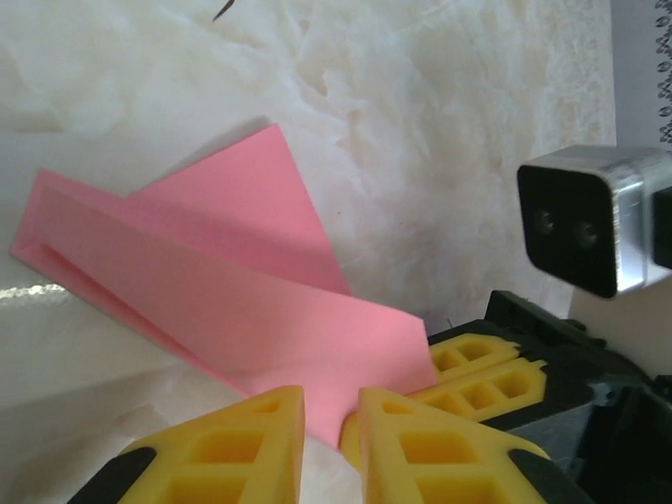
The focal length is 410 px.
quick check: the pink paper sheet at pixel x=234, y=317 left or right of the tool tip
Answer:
left
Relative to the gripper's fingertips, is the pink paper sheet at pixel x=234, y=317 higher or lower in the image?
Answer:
higher
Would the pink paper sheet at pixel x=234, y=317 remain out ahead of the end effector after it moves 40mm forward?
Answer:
no
